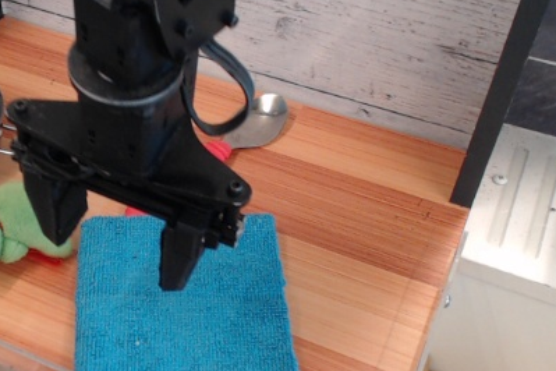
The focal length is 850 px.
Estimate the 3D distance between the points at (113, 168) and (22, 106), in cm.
4.8
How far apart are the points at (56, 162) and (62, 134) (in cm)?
1.8
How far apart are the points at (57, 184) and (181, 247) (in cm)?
5.7
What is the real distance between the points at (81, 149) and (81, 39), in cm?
5.2
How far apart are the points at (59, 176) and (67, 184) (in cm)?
1.3
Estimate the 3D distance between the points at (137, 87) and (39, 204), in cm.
9.4
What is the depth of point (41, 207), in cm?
35.4
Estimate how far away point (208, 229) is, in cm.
32.2
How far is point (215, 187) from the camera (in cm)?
31.2
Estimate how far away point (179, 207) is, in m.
0.33
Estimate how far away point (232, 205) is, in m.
0.31
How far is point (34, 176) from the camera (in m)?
0.34
